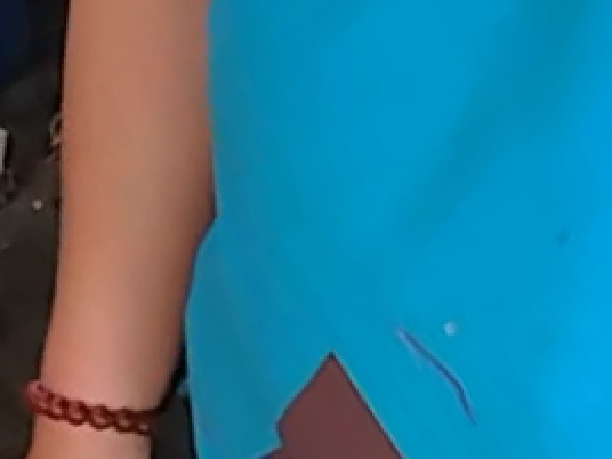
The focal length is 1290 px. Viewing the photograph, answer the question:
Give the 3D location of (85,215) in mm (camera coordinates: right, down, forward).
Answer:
(-74, -5, 426)

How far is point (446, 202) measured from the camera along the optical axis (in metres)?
0.23

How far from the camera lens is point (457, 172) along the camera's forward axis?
0.732 ft

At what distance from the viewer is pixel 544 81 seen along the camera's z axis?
0.21 metres

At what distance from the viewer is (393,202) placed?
237 millimetres

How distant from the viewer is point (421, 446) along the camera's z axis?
0.809 feet

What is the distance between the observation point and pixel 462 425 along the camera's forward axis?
23.3cm

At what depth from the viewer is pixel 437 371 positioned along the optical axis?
0.23 metres

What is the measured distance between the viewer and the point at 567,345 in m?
0.21

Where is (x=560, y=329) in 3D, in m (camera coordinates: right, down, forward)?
(0.040, 0.016, 0.213)

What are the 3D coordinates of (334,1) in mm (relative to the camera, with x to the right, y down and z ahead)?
(5, -43, 243)

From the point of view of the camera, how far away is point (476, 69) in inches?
8.66
